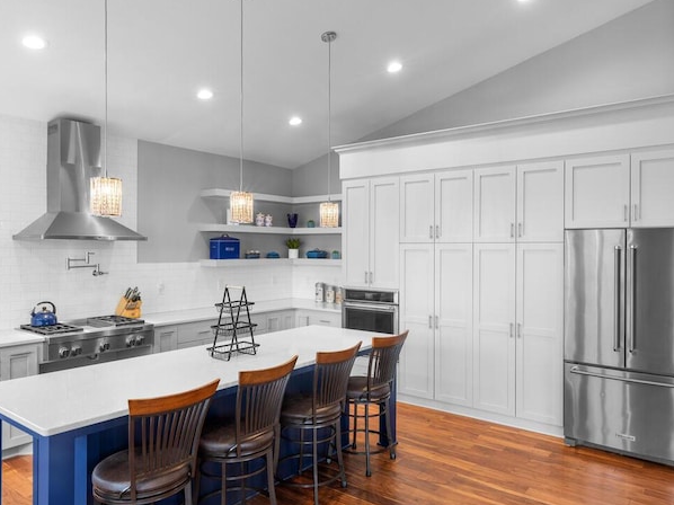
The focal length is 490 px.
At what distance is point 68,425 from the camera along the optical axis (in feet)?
6.61

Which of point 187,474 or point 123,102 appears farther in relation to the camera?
point 123,102

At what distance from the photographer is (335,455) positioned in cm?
376

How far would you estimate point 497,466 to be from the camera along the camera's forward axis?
12.3 feet

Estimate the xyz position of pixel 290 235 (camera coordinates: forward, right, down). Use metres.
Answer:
(7.28, -0.70, -0.26)

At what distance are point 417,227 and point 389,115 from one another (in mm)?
1618

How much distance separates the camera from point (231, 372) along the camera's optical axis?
9.40 feet

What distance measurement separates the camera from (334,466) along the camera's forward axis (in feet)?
12.2

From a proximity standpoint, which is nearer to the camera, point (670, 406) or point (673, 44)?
point (670, 406)

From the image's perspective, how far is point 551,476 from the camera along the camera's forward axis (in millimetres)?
3592

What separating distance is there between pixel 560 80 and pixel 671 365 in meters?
2.90

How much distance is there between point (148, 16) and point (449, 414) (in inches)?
173

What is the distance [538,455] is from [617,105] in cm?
291

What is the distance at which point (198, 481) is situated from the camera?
278cm

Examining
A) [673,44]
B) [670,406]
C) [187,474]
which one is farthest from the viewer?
[673,44]

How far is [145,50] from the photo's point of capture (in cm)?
385

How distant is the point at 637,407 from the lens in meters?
3.85

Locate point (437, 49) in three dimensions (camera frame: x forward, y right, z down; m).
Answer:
(4.66, 0.96, -1.93)

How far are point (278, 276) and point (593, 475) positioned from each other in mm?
4682

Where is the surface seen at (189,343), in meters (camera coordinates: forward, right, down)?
(5.20, -1.57, 0.97)

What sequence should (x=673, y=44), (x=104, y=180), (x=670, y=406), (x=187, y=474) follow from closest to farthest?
1. (x=187, y=474)
2. (x=104, y=180)
3. (x=670, y=406)
4. (x=673, y=44)

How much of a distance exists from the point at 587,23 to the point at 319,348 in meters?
3.97

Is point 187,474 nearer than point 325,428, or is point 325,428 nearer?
point 187,474
